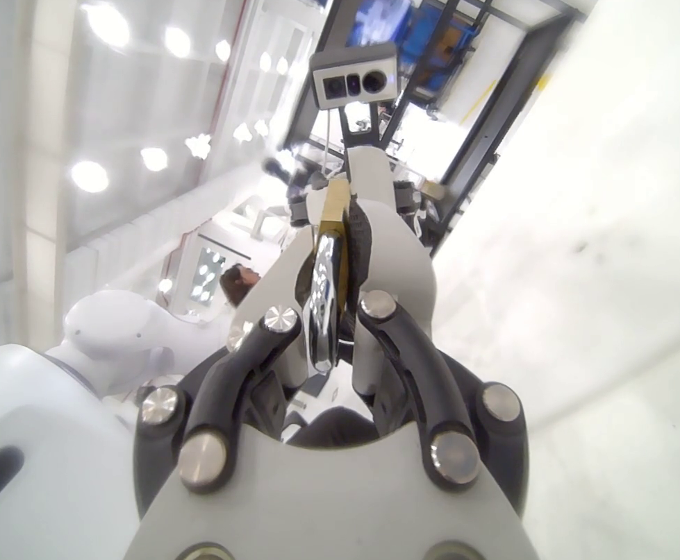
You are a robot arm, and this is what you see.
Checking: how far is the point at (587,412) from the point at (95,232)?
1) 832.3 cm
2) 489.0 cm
2) 489.0 cm
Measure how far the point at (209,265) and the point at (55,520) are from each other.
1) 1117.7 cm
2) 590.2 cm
2) 590.2 cm
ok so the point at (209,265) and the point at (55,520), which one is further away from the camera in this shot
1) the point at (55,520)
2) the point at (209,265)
2) the point at (209,265)
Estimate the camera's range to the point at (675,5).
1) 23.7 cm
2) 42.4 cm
1) 23.7 cm
